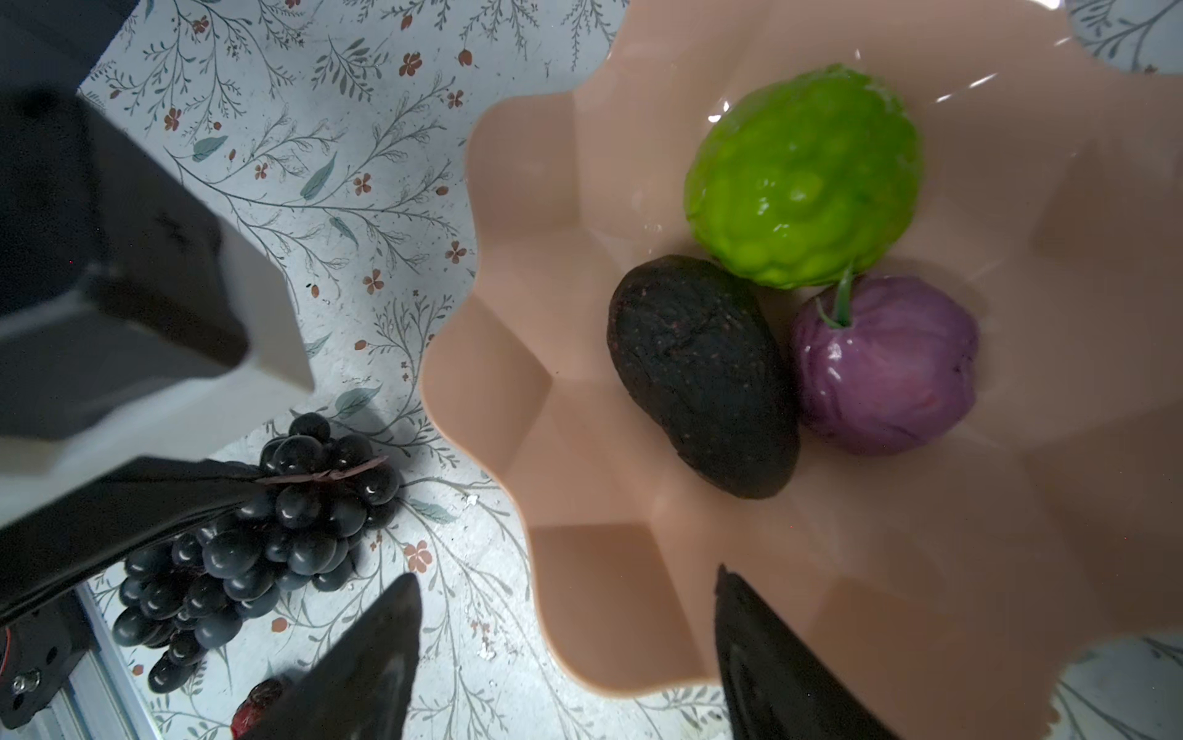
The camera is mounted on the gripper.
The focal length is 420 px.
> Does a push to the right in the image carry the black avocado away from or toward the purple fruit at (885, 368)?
Toward
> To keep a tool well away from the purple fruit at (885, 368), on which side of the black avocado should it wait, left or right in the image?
Left
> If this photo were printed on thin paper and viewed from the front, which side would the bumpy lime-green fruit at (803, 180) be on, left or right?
Right
